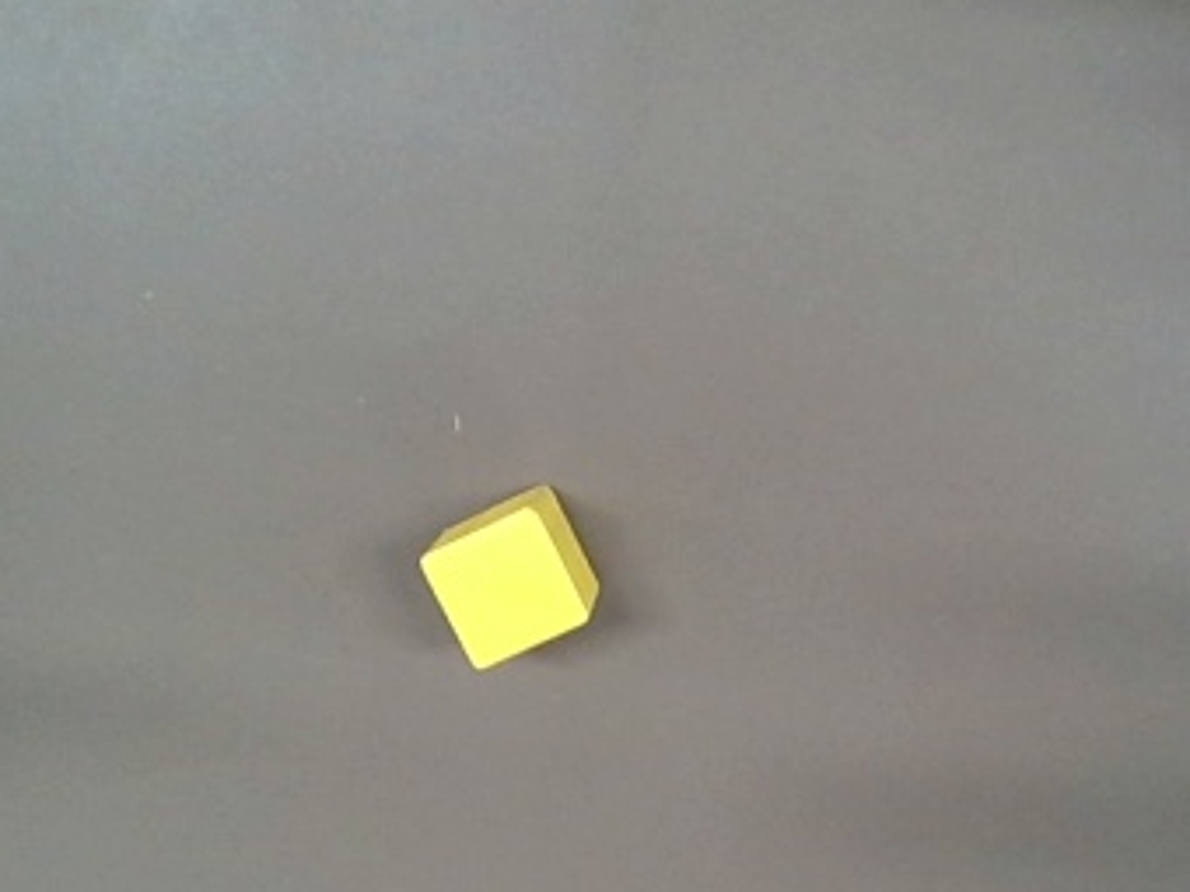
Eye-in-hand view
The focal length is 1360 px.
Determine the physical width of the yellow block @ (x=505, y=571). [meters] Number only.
0.057
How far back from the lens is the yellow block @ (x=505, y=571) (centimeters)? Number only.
50.8
